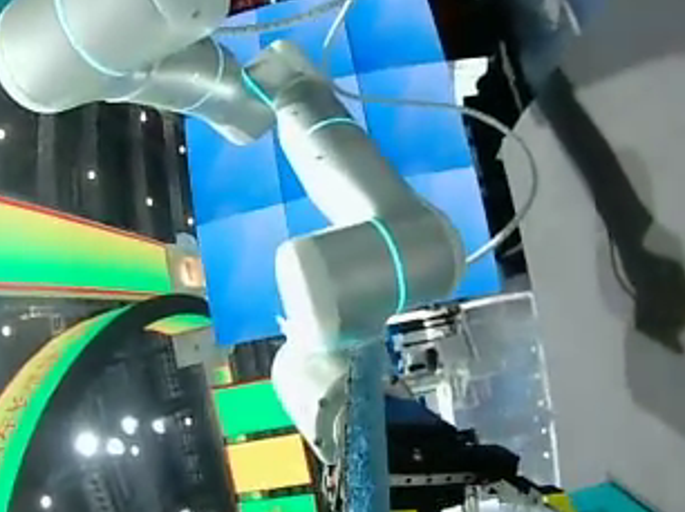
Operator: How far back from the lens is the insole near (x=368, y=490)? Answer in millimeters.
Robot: It's roughly 92 millimeters from the lens.
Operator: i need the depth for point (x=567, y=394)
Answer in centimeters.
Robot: That's 75.1 centimeters.
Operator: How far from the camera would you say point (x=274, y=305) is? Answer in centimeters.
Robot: Somewhere near 220.9 centimeters.
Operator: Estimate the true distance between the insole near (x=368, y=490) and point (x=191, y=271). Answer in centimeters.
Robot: Straight line: 734.7 centimeters.
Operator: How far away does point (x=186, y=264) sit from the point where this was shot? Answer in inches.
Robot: Roughly 278.3 inches from the viewpoint.
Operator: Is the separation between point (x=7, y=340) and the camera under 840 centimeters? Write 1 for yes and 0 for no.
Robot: 1
